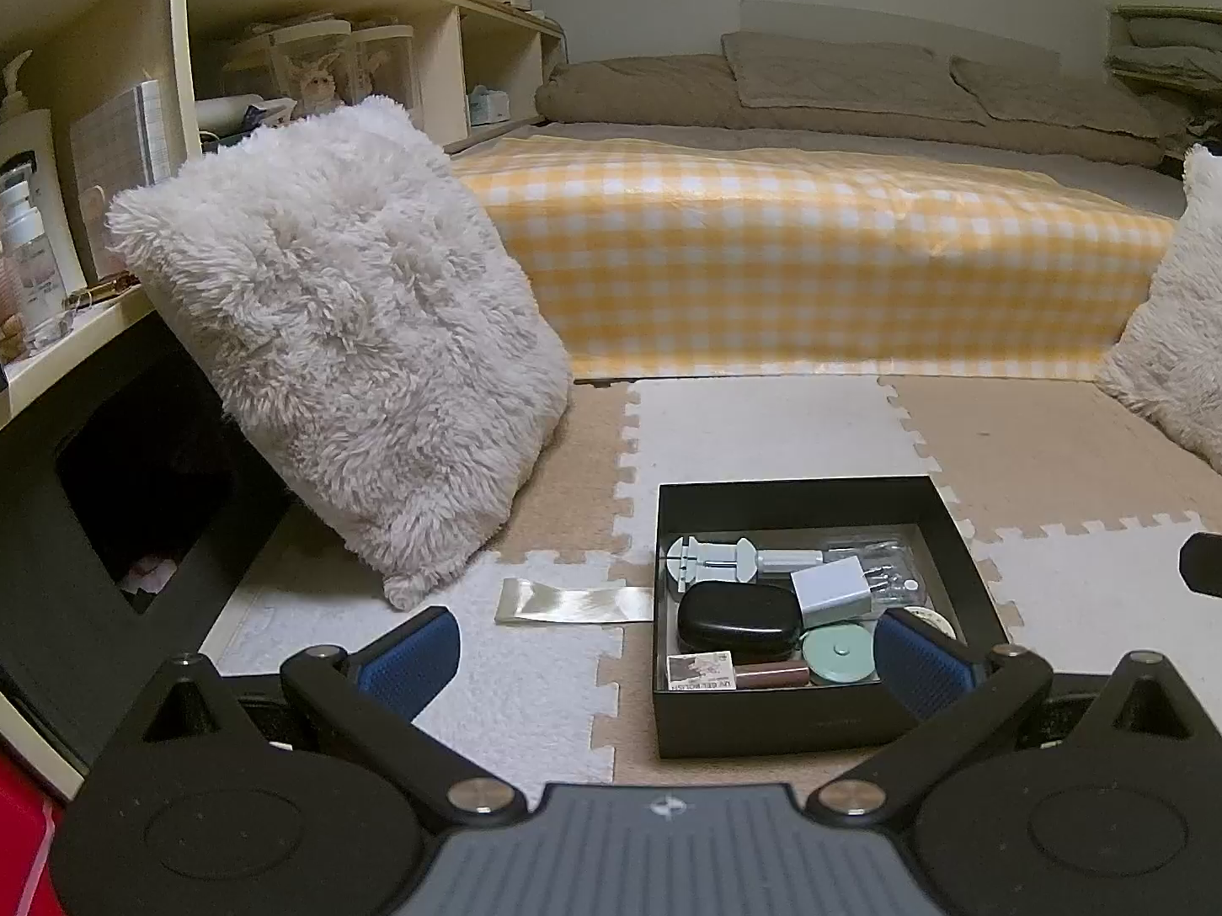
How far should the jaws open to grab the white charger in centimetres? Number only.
4.5
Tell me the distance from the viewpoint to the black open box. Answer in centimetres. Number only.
30.5
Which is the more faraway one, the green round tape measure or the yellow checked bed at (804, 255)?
yellow checked bed
